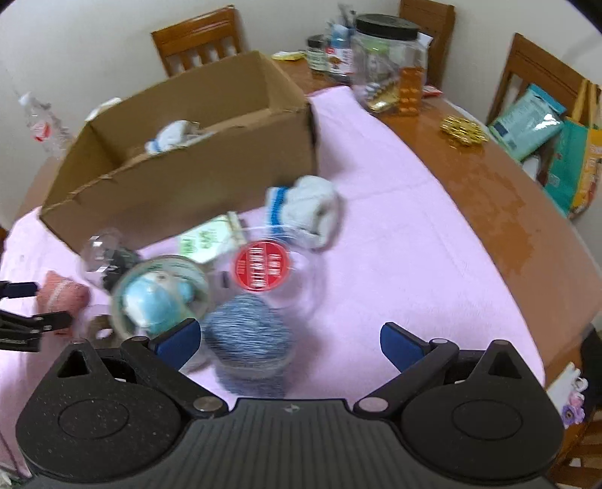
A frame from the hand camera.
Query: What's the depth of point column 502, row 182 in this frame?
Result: 26 centimeters
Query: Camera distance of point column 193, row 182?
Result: 23 centimeters
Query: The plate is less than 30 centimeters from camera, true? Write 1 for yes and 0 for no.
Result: I don't see the plate anywhere in the frame.
